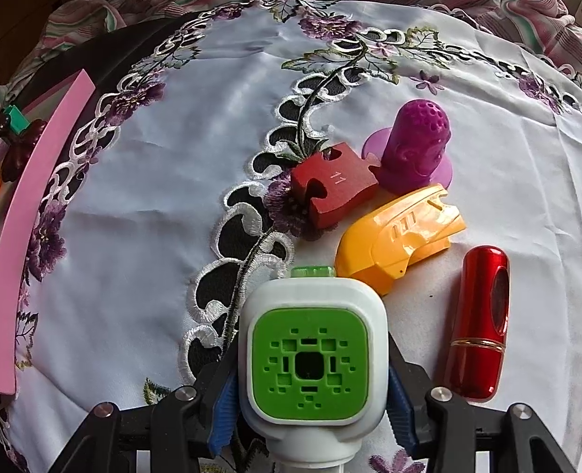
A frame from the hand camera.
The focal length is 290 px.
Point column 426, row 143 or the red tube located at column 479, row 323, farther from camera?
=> point column 426, row 143
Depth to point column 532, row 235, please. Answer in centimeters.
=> 13.4
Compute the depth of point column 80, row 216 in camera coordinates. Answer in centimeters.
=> 15.9
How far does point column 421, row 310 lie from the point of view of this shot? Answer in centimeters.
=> 12.3
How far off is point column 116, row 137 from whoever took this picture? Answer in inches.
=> 7.4
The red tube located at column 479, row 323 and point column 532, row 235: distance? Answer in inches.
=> 3.5
